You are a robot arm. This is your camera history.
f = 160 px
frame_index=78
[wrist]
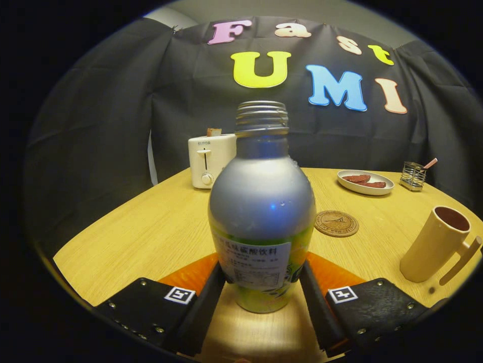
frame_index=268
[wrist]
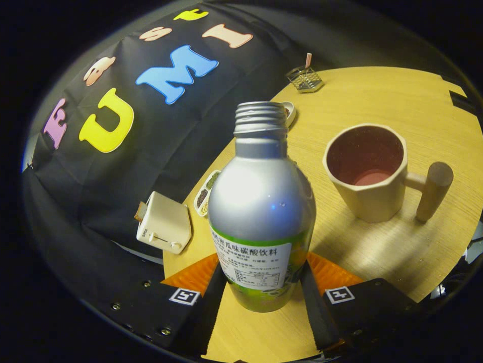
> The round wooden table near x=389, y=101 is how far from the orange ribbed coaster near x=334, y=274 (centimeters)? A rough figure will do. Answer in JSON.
{"answer_cm": 38}
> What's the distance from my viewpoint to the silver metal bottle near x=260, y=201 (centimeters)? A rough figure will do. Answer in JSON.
{"answer_cm": 7}
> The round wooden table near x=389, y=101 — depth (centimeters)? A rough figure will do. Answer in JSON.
{"answer_cm": 20}
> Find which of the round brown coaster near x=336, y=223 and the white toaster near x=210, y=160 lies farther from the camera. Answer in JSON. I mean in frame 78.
{"answer": "white toaster"}
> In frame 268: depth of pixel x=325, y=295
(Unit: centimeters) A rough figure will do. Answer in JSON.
{"answer_cm": 6}
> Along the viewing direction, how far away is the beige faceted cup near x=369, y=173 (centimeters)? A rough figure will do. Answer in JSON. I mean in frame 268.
{"answer_cm": 16}
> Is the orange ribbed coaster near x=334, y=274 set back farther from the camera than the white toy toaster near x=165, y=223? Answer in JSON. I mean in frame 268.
{"answer": false}
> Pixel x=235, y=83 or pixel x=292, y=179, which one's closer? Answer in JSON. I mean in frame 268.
{"answer": "pixel x=292, y=179"}
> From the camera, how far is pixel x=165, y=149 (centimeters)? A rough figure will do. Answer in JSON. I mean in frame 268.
{"answer_cm": 64}
